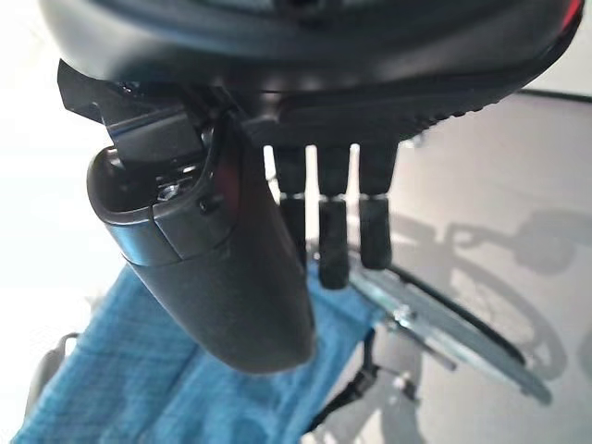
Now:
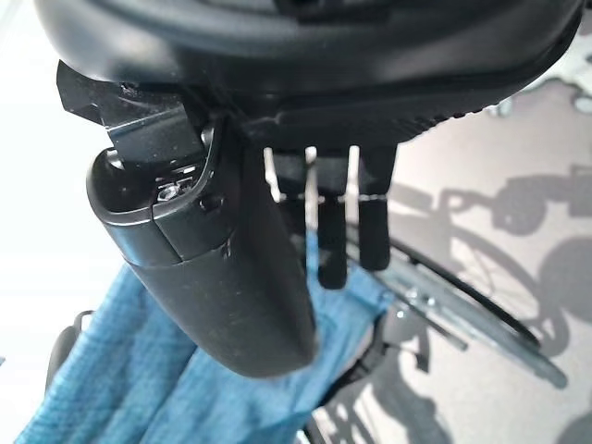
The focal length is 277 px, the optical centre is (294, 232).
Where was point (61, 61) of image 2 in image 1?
on the gripper
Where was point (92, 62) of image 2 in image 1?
on the gripper
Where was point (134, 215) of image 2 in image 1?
on the gripper
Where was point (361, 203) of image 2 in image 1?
on the gripper
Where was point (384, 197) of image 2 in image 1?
on the gripper
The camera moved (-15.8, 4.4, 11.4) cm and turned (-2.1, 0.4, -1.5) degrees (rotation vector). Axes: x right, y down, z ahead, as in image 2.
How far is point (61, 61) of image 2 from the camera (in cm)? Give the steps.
In image 1: it moves with the camera, so can't triangulate
Depth by eye ~ 5.1 cm
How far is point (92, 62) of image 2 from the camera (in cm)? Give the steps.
In image 1: it moves with the camera, so can't triangulate
Depth by eye ~ 4.6 cm
